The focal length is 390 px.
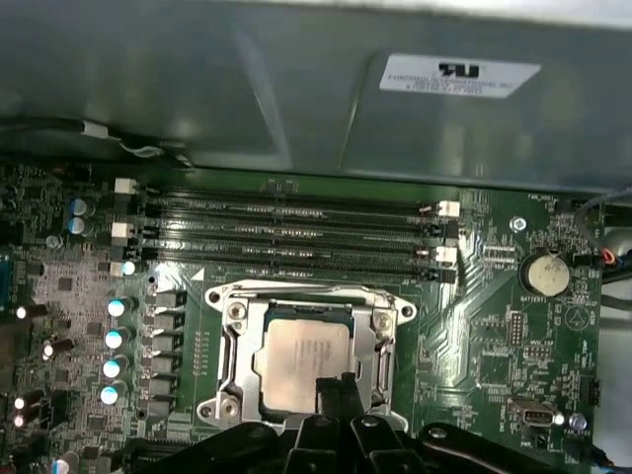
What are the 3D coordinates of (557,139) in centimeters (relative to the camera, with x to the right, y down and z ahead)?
(7.4, -3.1, 11.8)

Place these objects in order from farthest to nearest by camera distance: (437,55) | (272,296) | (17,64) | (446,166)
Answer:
1. (272,296)
2. (446,166)
3. (17,64)
4. (437,55)

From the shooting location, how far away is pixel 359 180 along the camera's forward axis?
191mm

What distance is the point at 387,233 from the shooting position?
19.0cm

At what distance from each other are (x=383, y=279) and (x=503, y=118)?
10.1cm

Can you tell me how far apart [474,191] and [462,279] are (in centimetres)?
4.4

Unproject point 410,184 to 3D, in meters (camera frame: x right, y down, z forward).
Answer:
(0.047, -0.028, 0.190)

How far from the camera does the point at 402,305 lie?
0.190 meters

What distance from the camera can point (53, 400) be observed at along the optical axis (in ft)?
0.597

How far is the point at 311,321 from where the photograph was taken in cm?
18.3

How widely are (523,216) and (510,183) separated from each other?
20 millimetres

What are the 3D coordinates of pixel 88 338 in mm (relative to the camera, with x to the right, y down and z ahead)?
(-111, 48, 191)

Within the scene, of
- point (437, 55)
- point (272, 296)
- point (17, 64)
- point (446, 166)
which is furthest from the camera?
point (272, 296)

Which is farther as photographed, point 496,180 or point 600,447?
point 600,447

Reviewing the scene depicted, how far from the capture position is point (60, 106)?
127 mm

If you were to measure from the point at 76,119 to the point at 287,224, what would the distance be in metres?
0.096

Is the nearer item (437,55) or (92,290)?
(437,55)

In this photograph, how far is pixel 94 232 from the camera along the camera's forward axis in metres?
0.192

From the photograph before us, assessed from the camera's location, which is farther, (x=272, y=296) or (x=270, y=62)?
(x=272, y=296)

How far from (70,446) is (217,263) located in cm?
11.5

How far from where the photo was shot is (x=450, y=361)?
7.51 inches

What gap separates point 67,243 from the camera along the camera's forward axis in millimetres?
192
